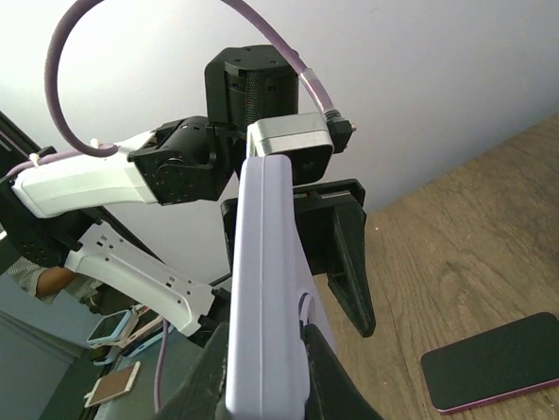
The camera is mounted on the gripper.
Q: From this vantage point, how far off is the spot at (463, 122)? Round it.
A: about 70 centimeters
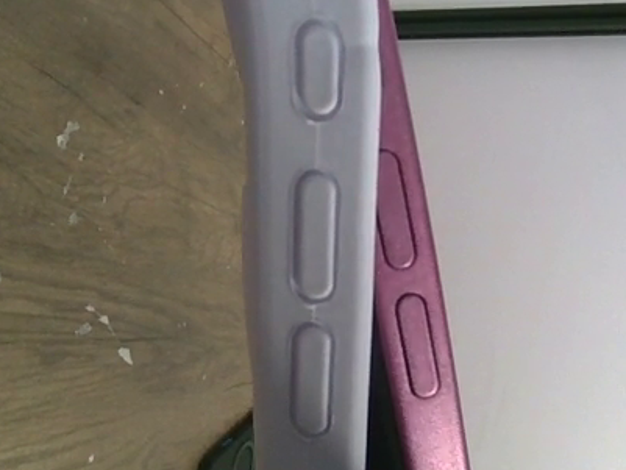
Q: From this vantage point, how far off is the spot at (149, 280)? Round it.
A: about 43 centimeters
